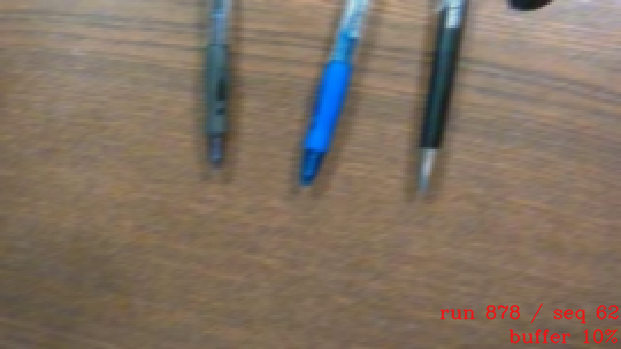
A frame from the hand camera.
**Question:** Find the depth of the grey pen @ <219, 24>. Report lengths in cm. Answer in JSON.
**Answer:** {"estimate_cm": 23.2}

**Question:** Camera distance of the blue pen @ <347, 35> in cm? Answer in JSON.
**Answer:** {"estimate_cm": 23.2}

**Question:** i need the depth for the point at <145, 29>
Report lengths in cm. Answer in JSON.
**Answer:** {"estimate_cm": 23.6}

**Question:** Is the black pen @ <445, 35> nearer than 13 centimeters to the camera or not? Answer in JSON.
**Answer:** {"estimate": false}

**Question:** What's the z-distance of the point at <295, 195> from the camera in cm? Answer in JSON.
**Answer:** {"estimate_cm": 24.2}

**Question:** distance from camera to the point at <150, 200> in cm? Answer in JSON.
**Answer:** {"estimate_cm": 23.9}

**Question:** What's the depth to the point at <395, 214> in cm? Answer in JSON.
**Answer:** {"estimate_cm": 24.4}

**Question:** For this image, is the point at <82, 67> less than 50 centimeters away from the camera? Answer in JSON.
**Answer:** {"estimate": true}

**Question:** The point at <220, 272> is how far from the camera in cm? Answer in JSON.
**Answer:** {"estimate_cm": 24.2}

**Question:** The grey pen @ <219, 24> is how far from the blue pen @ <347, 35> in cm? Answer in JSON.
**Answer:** {"estimate_cm": 5.8}

